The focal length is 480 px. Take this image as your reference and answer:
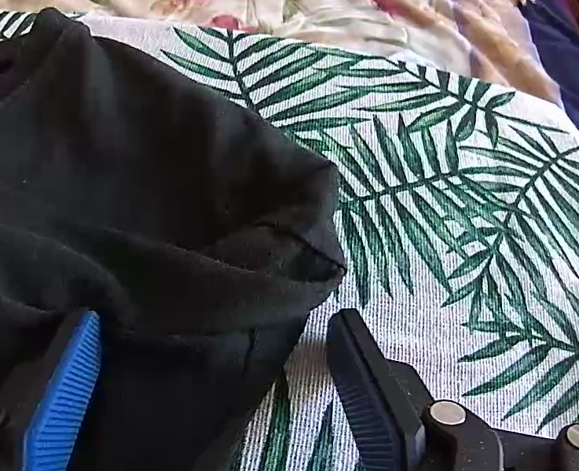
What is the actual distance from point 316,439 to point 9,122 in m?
0.151

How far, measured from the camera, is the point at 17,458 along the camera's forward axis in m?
0.063

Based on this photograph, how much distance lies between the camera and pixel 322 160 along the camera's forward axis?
140 mm

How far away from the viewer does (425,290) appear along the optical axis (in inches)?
5.42

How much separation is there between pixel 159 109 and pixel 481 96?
134mm

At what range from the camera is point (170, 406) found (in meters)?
0.105

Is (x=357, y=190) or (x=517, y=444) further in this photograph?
(x=357, y=190)

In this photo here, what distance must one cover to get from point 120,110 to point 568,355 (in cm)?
16.7

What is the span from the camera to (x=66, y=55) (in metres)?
0.164

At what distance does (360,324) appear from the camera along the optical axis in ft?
0.354

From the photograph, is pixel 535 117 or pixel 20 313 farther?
pixel 535 117

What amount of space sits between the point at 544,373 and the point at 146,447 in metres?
0.110

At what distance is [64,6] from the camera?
65.2 centimetres

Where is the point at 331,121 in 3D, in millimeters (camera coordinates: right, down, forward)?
(16, -41, 174)

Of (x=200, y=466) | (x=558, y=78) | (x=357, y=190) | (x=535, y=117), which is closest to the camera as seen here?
(x=200, y=466)

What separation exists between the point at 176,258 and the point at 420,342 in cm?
6.9

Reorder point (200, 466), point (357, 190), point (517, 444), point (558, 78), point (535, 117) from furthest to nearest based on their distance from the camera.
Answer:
point (558, 78)
point (535, 117)
point (357, 190)
point (200, 466)
point (517, 444)

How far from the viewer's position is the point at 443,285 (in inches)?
5.48

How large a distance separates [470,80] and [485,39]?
61.0 cm

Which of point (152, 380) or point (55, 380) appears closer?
point (55, 380)

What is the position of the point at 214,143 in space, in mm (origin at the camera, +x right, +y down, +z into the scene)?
(-23, -28, 145)

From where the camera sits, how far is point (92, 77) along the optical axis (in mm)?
161

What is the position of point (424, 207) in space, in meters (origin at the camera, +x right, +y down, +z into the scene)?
(0.044, -0.008, 0.155)
